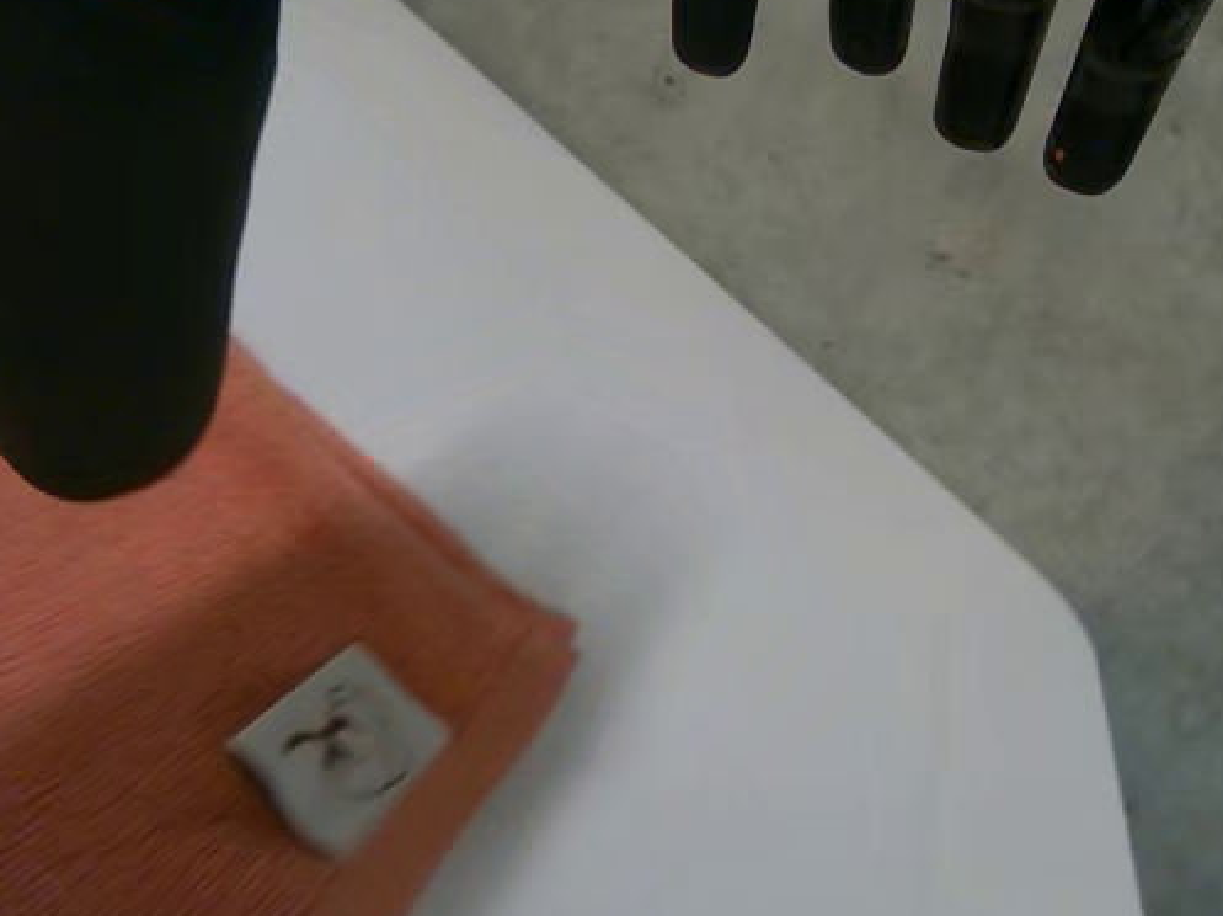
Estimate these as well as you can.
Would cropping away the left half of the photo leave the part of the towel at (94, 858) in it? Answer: no
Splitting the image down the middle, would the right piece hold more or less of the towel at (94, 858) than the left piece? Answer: less
